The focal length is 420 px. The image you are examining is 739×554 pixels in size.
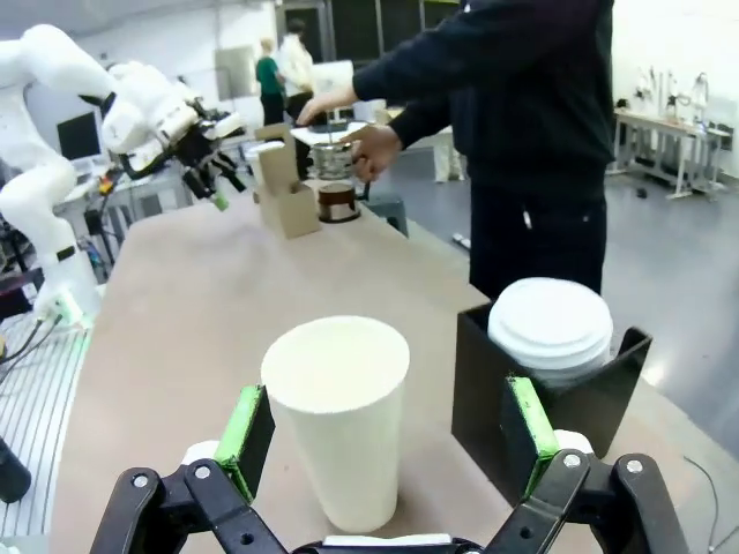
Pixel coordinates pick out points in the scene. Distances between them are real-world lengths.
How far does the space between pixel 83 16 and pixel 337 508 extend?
670.2 cm

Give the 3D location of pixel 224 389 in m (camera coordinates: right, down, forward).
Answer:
(-0.170, 0.121, 0.467)

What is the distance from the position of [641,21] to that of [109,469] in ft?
23.508

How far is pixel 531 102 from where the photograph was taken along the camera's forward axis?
59.2cm

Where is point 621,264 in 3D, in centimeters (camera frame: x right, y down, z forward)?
(173.8, -14.9, 254.3)

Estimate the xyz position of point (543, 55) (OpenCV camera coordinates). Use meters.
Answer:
(0.257, -0.341, 0.521)

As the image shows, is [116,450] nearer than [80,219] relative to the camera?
Yes

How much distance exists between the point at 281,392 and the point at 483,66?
0.529m

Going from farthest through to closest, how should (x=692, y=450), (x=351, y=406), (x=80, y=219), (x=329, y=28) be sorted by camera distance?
(x=329, y=28), (x=80, y=219), (x=692, y=450), (x=351, y=406)

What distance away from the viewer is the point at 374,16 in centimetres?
594.1

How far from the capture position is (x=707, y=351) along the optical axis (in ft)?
5.533

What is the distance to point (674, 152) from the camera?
13.256 ft

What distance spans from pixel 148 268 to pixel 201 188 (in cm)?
21.7

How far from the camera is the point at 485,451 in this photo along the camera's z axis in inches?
12.78

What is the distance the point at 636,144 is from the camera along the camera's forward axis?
4.604 m

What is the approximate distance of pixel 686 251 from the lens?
264.5 cm

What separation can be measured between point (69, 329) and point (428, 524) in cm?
96.6

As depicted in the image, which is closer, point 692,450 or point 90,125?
point 692,450

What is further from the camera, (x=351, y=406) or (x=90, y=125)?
(x=90, y=125)

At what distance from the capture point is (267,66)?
14.486 feet

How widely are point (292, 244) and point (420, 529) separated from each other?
630mm

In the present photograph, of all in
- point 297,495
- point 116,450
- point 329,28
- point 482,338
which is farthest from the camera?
point 329,28

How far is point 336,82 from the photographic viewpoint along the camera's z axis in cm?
498.9
